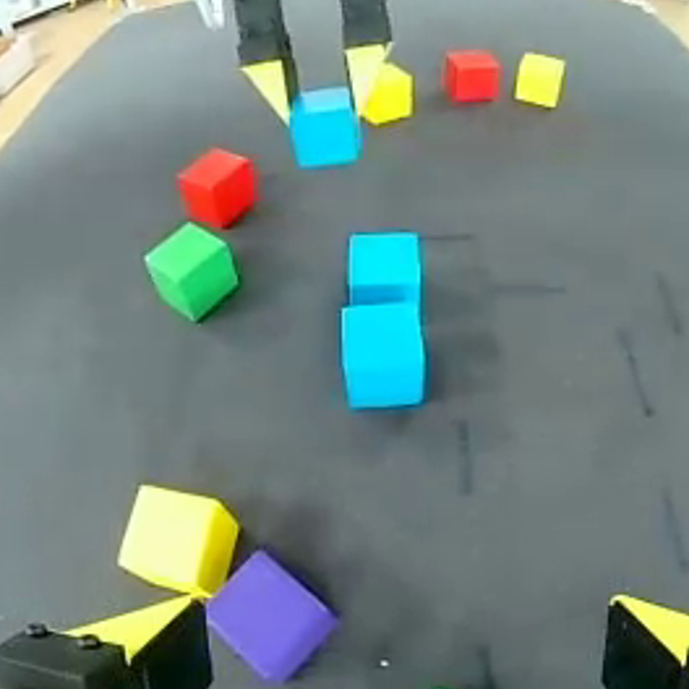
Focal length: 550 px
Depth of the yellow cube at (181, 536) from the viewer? 16.4 centimetres
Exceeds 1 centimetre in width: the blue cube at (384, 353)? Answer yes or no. yes
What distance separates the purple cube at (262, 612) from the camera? 15.4 centimetres
